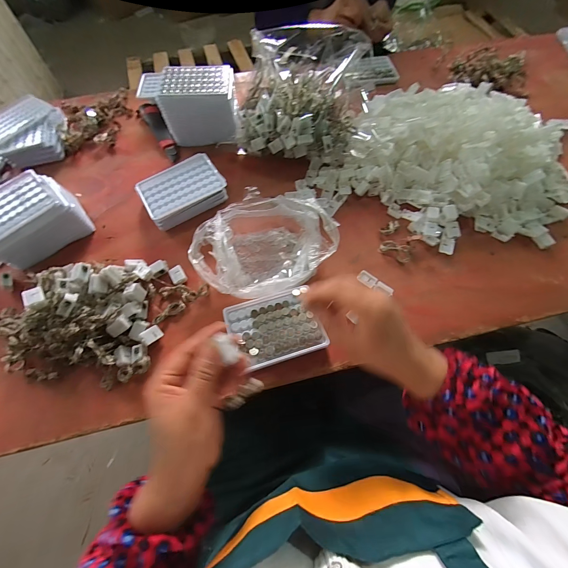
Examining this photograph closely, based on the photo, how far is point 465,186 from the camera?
1.516 ft

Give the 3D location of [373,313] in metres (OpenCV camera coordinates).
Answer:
(0.082, 0.027, 0.254)

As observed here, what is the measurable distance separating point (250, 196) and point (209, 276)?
0.142m

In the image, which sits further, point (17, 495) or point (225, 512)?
point (17, 495)

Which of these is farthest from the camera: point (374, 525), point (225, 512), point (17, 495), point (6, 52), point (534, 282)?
point (6, 52)

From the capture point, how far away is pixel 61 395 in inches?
14.65

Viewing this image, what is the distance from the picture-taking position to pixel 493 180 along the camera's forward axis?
45.8 centimetres

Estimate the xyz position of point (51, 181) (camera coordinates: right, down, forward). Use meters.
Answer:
(-0.381, -0.168, 0.456)

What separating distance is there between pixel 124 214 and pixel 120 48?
190.7 cm

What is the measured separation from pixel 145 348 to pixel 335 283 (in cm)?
27.5

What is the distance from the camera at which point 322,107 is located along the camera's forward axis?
1.566 feet

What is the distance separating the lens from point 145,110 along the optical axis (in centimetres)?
59.2

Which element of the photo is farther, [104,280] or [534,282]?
[534,282]

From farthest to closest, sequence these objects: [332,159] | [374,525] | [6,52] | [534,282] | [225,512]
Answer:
[6,52] > [332,159] > [534,282] > [225,512] > [374,525]

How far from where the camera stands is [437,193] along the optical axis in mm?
491

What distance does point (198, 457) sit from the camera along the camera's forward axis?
23.9 centimetres

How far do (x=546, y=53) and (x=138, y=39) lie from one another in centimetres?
208.4

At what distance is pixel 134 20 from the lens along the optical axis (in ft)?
5.904

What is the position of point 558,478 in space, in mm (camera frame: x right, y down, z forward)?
(241, 171, 244)

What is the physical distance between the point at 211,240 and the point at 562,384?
2.960 feet

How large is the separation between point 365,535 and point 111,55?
2.374 meters

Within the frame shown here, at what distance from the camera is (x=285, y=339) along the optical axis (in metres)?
0.383
